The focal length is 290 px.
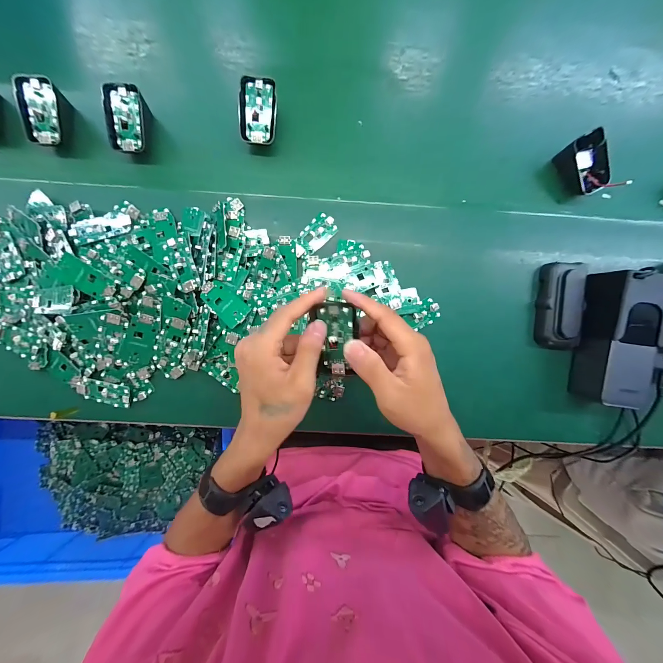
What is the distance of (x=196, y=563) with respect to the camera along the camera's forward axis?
292mm

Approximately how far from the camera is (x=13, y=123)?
36.6cm

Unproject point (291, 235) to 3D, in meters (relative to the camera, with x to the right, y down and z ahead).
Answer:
(-0.051, -0.121, 0.359)

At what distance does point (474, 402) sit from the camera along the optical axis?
42.9cm

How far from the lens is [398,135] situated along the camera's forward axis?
0.58 meters

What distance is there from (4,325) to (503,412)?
64.6 centimetres

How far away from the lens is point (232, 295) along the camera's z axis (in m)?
0.34

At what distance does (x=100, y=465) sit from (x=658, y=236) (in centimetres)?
110.7

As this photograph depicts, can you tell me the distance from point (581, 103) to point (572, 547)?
6.156 feet

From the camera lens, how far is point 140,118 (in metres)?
0.34

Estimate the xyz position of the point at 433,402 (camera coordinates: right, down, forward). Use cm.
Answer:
(8.6, 6.0, 24.1)

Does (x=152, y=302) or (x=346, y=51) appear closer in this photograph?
(x=152, y=302)

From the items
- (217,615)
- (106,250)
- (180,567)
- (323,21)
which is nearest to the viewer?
(217,615)

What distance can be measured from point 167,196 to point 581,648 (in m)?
0.70

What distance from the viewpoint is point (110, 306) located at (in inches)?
12.88

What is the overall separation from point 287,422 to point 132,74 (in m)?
0.49

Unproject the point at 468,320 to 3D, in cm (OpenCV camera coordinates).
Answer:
(21.6, -1.7, 45.0)

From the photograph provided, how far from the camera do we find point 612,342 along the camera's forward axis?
329 mm

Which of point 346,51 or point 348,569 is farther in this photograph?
point 346,51

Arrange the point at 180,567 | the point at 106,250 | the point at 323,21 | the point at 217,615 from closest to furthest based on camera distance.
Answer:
the point at 217,615
the point at 180,567
the point at 106,250
the point at 323,21

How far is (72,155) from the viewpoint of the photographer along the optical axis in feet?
1.22

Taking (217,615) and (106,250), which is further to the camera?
(106,250)

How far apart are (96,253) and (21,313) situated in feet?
0.41
